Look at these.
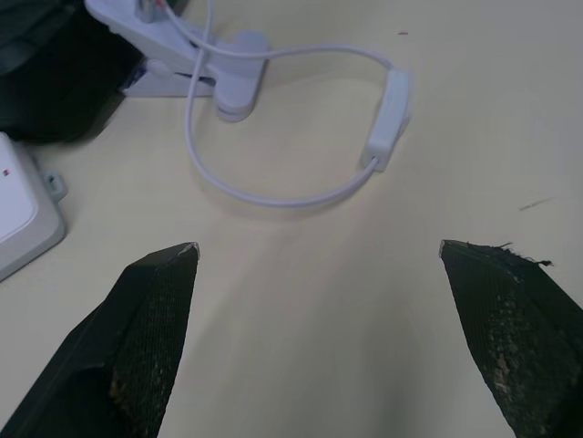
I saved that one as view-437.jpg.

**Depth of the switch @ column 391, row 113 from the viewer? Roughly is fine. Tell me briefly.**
The depth of the switch @ column 391, row 113 is 0.19 meters.

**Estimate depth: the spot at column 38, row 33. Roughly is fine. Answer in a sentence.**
The spot at column 38, row 33 appears at a camera distance of 0.19 meters.

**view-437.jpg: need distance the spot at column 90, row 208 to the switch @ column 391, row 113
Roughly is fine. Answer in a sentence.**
The straight-line distance between the spot at column 90, row 208 and the switch @ column 391, row 113 is 0.19 meters.

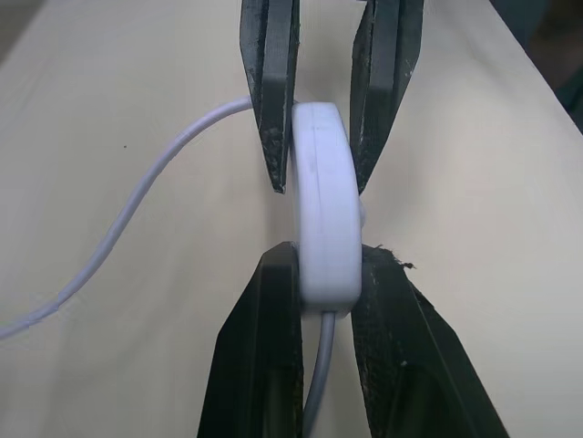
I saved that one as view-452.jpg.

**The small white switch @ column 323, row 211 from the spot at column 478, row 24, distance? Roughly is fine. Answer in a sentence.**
The segment joining the small white switch @ column 323, row 211 and the spot at column 478, row 24 has a length of 0.26 meters.

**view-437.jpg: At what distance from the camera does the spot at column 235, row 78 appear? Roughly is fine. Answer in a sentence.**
The spot at column 235, row 78 appears at a camera distance of 0.23 meters.

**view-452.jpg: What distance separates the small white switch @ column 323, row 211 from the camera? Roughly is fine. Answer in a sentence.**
From the lens, the small white switch @ column 323, row 211 is about 0.07 meters away.

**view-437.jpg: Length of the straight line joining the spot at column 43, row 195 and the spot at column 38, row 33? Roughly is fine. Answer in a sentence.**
The spot at column 43, row 195 and the spot at column 38, row 33 are 0.09 meters apart.

